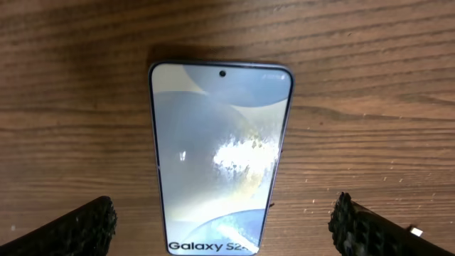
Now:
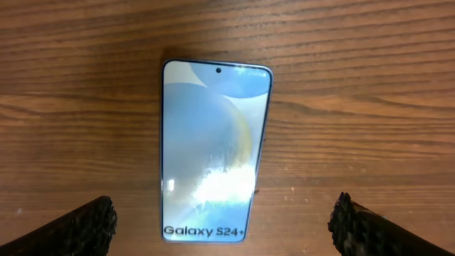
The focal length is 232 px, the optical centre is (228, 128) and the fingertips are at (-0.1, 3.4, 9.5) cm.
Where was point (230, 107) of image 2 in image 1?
[238, 118]
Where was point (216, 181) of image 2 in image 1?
[224, 195]
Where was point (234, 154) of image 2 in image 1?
[245, 171]
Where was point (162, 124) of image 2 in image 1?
[156, 137]
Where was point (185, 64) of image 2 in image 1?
[179, 67]
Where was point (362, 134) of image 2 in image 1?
[404, 141]
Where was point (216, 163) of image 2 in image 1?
[224, 180]
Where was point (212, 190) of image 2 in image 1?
[220, 204]
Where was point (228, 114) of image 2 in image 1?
[235, 127]
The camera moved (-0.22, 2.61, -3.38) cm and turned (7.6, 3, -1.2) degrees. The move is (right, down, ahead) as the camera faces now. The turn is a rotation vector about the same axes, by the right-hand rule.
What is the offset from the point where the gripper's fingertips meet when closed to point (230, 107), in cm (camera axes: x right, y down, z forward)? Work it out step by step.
In image 1: (238, 118)
Lens distortion: small
Corrected for the turn = (238, 118) rotated by (-7.6, -3, 1.2) degrees = (226, 149)
Disparity in y = 149 - 107 = 42 px
Pixels from centre = 149 - 128 = 21 px
Depth = (focal length · move down - pixels from centre · move ahead) / disparity = (232 · 2.61 - 21 · (-3.38)) / 42 = (605.52 - (-70.98)) / 42 = 676.5 / 42 = 16.1 cm
Right of the camera = (x - centre x) · depth / focal length = (230 - 228) · 16.1 / 232 = 0.1 cm
Down from the camera = (y - centre y) · depth / focal length = (107 - 128) · 16.1 / 232 = -1.5 cm
Offset = (right, down, depth) - fingertips = (0.1, -1.5, 16.1) - (-0.1, 3.4, 9.5) = (0.2, -4.9, 6.6) cm
Is that point where the fingertips would close? no
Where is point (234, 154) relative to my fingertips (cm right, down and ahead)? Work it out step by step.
In image 1: (245, 171)
Lens distortion: small
Corrected for the turn = (245, 171) rotated by (-7.6, -3, 1.2) degrees = (232, 204)
Disparity in y = 204 - 154 = 50 px
Pixels from centre = 204 - 128 = 76 px
Depth = (focal length · move down - pixels from centre · move ahead) / disparity = (232 · 2.61 - 76 · (-3.38)) / 50 = (605.52 - (-256.88)) / 50 = 862.4 / 50 = 17.2 cm
Right of the camera = (x - centre x) · depth / focal length = (234 - 228) · 17.2 / 232 = 0.4 cm
Down from the camera = (y - centre y) · depth / focal length = (154 - 128) · 17.2 / 232 = 1.9 cm
Offset = (right, down, depth) - fingertips = (0.4, 1.9, 17.2) - (-0.1, 3.4, 9.5) = (0.5, -1.5, 7.7) cm
Is that point where the fingertips would close? no
